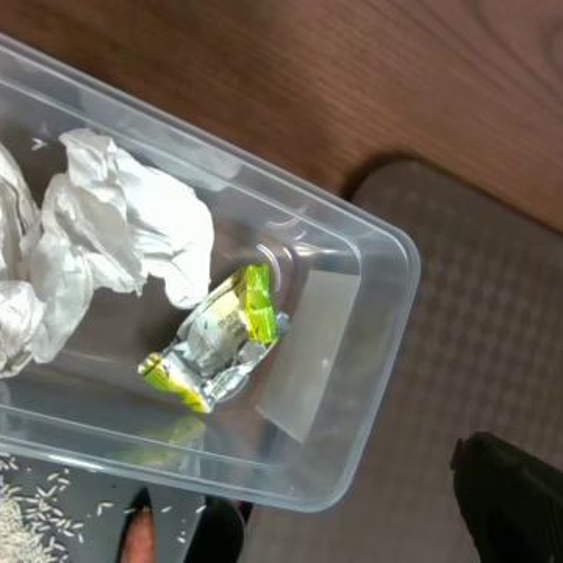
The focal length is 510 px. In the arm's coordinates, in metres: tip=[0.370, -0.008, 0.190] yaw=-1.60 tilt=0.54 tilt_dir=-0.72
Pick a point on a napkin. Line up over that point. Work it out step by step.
Napkin: pixel (78, 249)
Going straight down, the gripper lands at: (91, 327)
Offset right in the image ≈ -0.012 m
Offset up in the image ≈ 0.042 m
Image right, in the arm's axes = (cos(yaw), sin(yaw)) = (cos(-1.60), sin(-1.60)) = (-0.029, -1.000)
Image up, in the arm's axes = (-sin(yaw), cos(yaw)) = (1.000, -0.029)
Move = offset right × image right + offset up × image up = -0.012 × (-0.029, -1.000) + 0.042 × (1.000, -0.029) = (0.042, 0.011) m
Goal = tip + move = (0.370, -0.008) + (0.042, 0.011) = (0.412, 0.003) m
Distance to move = √(0.042² + 0.011²) = 0.043 m
Lined up to begin with (within 0.02 m)? 0.043 ≥ 0.02, so no
